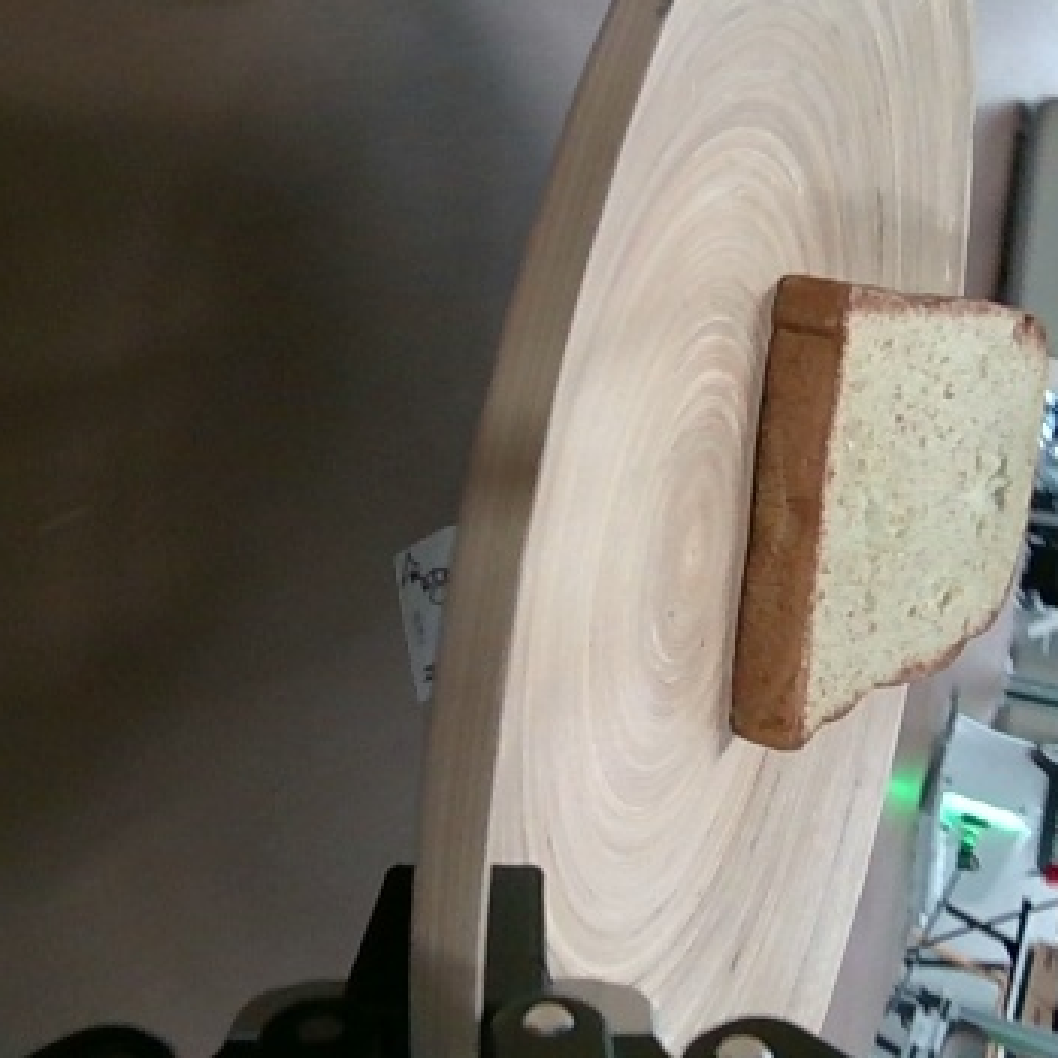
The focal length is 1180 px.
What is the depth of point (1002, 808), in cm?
119.9
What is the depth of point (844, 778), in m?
0.341
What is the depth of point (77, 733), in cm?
19.9
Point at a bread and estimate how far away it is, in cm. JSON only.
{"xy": [905, 491], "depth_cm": 29.0}
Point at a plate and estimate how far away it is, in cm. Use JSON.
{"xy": [681, 509], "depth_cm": 22.7}
